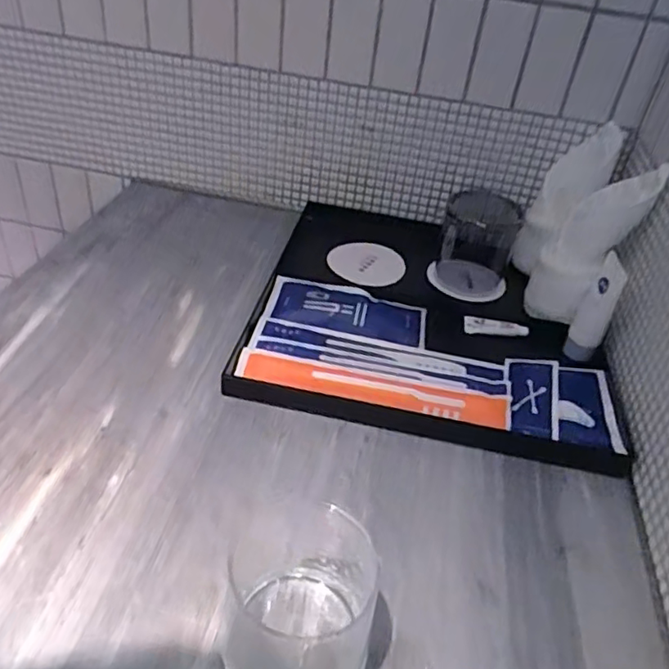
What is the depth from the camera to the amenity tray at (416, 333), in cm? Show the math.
Edges: (226, 362), (632, 448)
Physical span across the line of sight ≈ 39.3 cm
Span in pixels = √((632 - 226)² + (448 - 362)²) = 415 px
Focal length ≈ 590 px
Distance = focal length × physical span / span in pixels = 590 × 39.3 / 415 = 55.9 cm
